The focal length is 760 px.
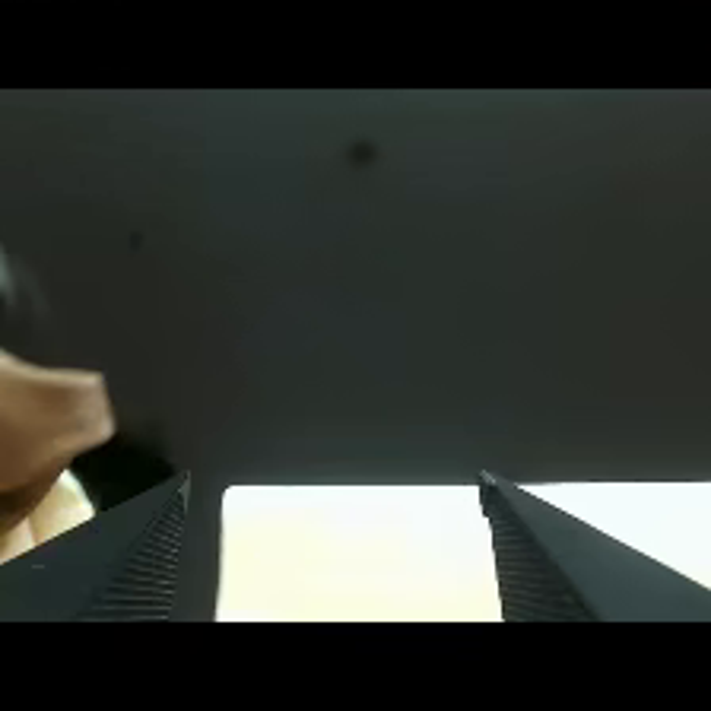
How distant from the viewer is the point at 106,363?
0.416 metres

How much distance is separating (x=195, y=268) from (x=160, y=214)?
0.040 m

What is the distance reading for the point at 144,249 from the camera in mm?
429

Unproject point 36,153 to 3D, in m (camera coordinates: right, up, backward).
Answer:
(-0.174, 0.127, -0.451)

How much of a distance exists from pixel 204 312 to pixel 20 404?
13.8 centimetres

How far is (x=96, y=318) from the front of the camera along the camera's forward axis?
0.419m

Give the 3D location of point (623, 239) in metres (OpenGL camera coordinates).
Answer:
(0.152, 0.067, -0.397)

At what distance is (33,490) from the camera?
1.043 ft

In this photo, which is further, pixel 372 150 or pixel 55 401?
pixel 372 150

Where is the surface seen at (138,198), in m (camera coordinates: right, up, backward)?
(-0.111, 0.097, -0.436)

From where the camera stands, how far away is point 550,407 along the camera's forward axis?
37.9 cm

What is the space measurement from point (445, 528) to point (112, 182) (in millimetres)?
269

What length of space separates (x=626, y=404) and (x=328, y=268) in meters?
0.168

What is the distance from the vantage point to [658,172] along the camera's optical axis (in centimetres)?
40.6

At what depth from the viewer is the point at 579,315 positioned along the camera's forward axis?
389mm

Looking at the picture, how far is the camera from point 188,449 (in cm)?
39.6

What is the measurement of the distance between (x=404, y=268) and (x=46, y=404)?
0.197m

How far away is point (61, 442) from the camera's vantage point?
30.3 cm

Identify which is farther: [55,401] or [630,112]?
[630,112]

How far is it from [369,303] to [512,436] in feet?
0.331
